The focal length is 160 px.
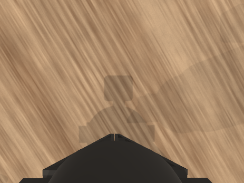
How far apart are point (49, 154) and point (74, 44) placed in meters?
0.14

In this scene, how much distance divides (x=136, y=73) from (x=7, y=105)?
0.16 meters

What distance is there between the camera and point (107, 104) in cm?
19.5

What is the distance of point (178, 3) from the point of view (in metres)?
0.19

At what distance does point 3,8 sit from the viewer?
0.18m

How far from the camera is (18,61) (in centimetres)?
18.3

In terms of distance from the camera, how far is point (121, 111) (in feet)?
0.65

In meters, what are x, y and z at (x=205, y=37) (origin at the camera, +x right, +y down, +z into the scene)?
(0.101, -0.065, 0.198)

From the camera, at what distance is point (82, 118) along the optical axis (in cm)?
19.4

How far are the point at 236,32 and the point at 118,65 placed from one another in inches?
5.84

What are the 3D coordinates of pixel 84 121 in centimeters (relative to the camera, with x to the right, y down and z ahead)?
(-4.6, 3.7, 19.4)

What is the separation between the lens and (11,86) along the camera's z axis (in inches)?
7.27

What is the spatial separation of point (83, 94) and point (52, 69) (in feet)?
0.15

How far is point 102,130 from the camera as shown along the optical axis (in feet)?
0.65

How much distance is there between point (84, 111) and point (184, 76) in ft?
0.43

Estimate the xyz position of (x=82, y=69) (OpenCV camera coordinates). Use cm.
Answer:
(-4.8, -2.6, 19.0)

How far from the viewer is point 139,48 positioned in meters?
0.19
